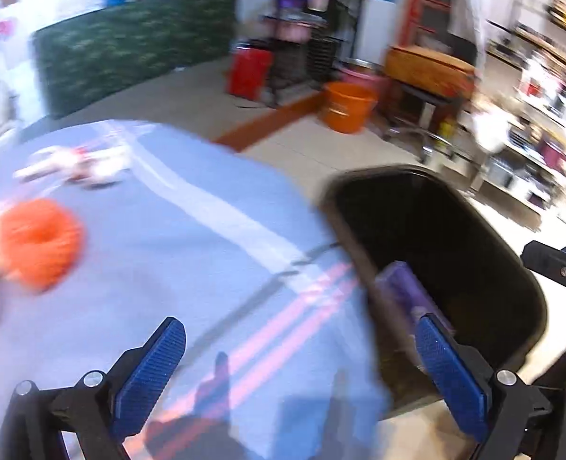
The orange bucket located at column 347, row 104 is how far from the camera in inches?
61.3
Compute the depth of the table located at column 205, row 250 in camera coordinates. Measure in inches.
7.9
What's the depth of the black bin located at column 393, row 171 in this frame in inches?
14.9
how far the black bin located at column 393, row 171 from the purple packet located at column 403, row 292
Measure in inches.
8.1
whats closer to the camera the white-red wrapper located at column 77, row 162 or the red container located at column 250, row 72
white-red wrapper
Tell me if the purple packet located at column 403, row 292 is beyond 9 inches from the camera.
yep
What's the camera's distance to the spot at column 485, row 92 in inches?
58.8
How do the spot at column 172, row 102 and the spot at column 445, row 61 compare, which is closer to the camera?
spot at column 445, row 61
